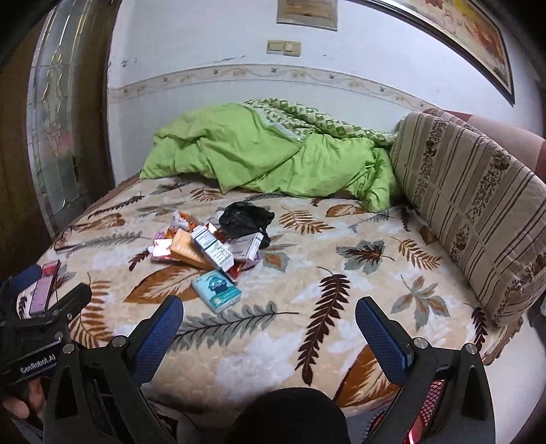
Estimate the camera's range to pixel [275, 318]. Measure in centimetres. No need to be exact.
~31 cm
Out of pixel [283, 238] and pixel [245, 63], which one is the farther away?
pixel [245, 63]
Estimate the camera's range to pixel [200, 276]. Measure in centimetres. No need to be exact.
~35 cm
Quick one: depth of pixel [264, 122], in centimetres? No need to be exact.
~75 cm
